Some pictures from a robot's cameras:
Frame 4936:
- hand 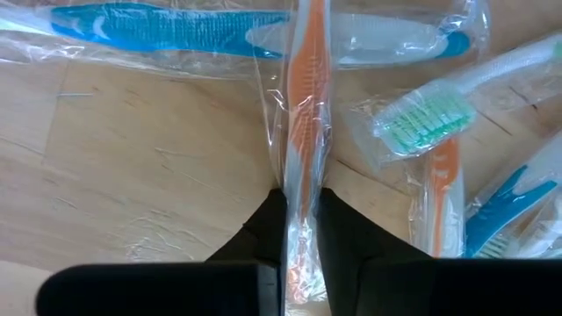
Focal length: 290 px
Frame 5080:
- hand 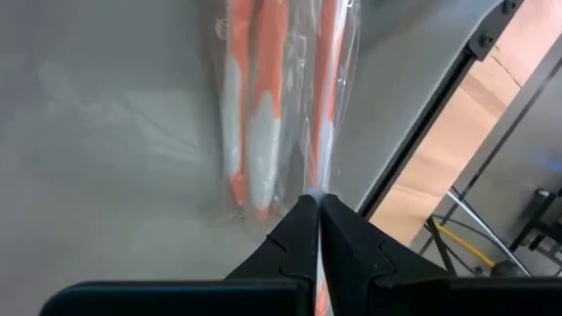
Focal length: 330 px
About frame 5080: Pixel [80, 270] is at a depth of 16.4 centimetres.
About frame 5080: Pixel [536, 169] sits 260.3 centimetres from the camera.
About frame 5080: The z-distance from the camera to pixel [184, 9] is 12.6 centimetres.
